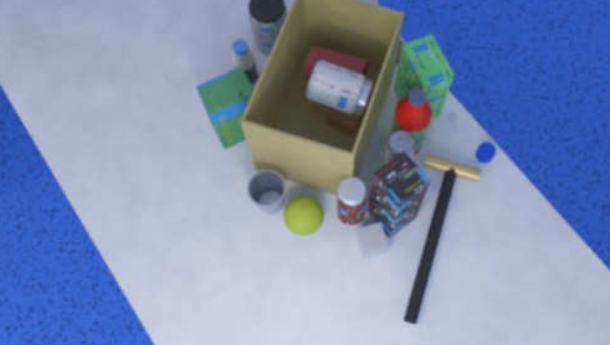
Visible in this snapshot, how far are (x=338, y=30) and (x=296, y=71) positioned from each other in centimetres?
13.3

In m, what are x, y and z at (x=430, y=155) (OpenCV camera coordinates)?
(0.250, -0.034, 1.233)

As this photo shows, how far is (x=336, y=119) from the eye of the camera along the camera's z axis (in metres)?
1.253

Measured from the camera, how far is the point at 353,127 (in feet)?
4.087

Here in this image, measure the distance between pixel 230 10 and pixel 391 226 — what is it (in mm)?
627

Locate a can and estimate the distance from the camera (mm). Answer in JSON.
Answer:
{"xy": [350, 200], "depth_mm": 1092}

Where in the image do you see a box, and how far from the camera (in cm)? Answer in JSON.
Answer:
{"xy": [226, 104], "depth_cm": 114.1}

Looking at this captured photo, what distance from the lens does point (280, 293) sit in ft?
3.850

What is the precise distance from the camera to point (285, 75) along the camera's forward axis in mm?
1237

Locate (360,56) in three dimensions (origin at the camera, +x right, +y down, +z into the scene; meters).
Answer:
(0.118, -0.244, 1.305)

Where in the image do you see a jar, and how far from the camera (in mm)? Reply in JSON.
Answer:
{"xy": [338, 88], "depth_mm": 1132}

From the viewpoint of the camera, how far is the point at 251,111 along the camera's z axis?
1.088m

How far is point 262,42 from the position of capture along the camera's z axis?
4.297ft

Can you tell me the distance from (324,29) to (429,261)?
0.503 metres

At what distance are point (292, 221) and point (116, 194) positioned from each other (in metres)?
0.363

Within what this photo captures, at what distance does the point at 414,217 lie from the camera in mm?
1193

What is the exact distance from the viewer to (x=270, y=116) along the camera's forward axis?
4.013ft
